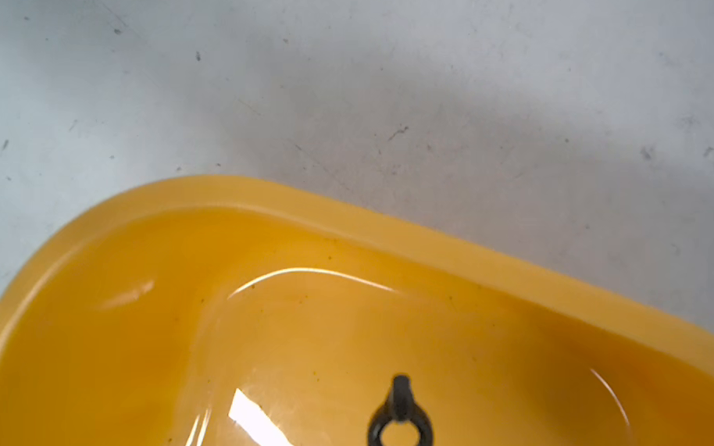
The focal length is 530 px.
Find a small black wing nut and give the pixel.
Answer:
[398,437]

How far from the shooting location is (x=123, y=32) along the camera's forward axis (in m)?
0.17

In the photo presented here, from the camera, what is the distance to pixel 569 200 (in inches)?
5.59

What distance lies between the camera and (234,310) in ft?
0.52

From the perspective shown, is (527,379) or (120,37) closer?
(527,379)

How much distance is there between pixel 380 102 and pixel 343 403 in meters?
0.08

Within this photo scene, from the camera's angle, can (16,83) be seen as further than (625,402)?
Yes

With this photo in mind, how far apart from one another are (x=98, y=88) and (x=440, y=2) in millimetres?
105

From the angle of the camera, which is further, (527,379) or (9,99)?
(9,99)

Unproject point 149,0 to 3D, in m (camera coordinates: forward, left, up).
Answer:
(0.166, 0.061, 0.062)

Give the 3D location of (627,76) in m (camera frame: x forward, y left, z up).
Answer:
(0.139, -0.075, 0.038)

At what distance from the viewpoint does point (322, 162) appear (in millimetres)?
156

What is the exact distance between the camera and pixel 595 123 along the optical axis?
0.14m

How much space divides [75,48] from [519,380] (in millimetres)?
161

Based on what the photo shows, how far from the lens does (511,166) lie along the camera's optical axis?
0.476 feet

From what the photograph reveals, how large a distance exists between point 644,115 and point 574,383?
0.07 metres

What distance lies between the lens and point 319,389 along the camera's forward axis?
0.15 meters

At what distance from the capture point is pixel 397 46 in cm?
15.2
